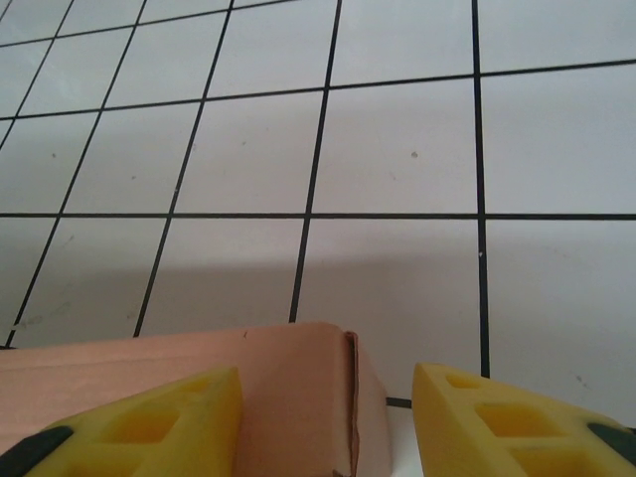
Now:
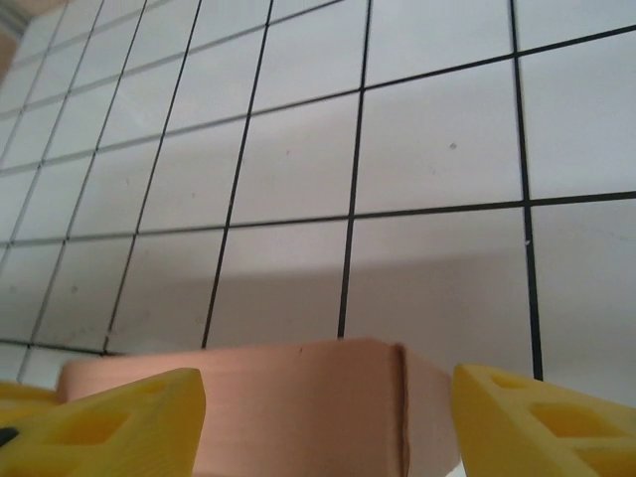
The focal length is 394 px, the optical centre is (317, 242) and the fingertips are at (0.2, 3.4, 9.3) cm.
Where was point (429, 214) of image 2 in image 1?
[387, 219]
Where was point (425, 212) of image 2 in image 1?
[383, 216]
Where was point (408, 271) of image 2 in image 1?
[364, 273]
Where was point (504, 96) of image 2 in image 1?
[464, 113]
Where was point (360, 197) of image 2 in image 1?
[317, 196]
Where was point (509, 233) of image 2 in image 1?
[464, 243]
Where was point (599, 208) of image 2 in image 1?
[547, 226]
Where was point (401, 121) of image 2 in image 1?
[365, 125]
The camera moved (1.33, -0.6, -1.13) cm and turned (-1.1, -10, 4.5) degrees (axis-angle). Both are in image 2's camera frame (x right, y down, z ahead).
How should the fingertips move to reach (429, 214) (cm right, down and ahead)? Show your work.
In image 1: (387, 219)
Lens distortion: small
With the camera's turn undone = (387, 219) rotated by (1.1, 10, -4.5) degrees = (459, 202)
Parallax in x = 459 - 429 = 30 px
Pixels from centre = 459 - 317 = 142 px
Depth = (focal length * move right - pixels from centre * move ahead) / parallax = (394 * 1.33 - 142 * (-1.13)) / 30 = (524.02 - (-160.46)) / 30 = 684.48 / 30 = 22.8 cm
Right of the camera = (x - centre x) * depth / focal length = (429 - 317) * 22.8 / 394 = 6.5 cm
Down from the camera = (y - centre y) * depth / focal length = (214 - 242) * 22.8 / 394 = -1.6 cm
From the fingertips = (right, down, depth) - fingertips = (6.5, -1.6, 22.8) - (0.2, 3.4, 9.3) = (6.3, -5.0, 13.5) cm
Between the fingers? no
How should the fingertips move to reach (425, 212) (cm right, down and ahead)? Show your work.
In image 1: (383, 216)
Lens distortion: small
With the camera's turn undone = (383, 216) rotated by (1.1, 10, -4.5) degrees = (454, 199)
Parallax in x = 454 - 425 = 29 px
Pixels from centre = 454 - 317 = 137 px
Depth = (focal length * move right - pixels from centre * move ahead) / parallax = (394 * 1.33 - 137 * (-1.13)) / 29 = (524.02 - (-154.81)) / 29 = 678.83 / 29 = 23.4 cm
Right of the camera = (x - centre x) * depth / focal length = (425 - 317) * 23.4 / 394 = 6.4 cm
Down from the camera = (y - centre y) * depth / focal length = (212 - 242) * 23.4 / 394 = -1.8 cm
From the fingertips = (right, down, depth) - fingertips = (6.4, -1.8, 23.4) - (0.2, 3.4, 9.3) = (6.2, -5.2, 14.1) cm
Between the fingers? no
